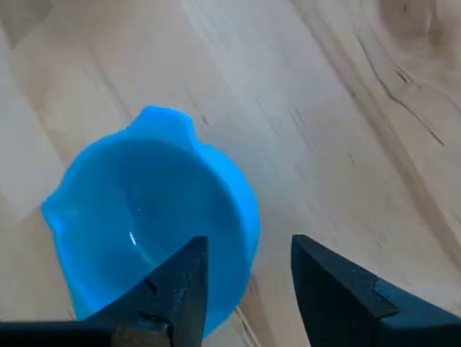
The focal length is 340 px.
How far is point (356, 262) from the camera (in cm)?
13.3
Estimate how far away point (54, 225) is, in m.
0.122
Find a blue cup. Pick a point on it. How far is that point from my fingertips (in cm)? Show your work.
Where the fingertips would meet: pixel (254, 249), depth ≈ 10.9 cm
Blue cup: pixel (153, 191), depth ≈ 13.1 cm
Ahead = object depth - fingertip depth = 13.1 - 10.9 = 2.2 cm
Right of the fingertips ≈ -3.7 cm
Down from the fingertips ≈ -1.8 cm
Total distance = √(ahead² + right² + down²) = √(2.2² + (-3.7)² + (-1.8)²) = 4.7 cm
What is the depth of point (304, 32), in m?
0.125
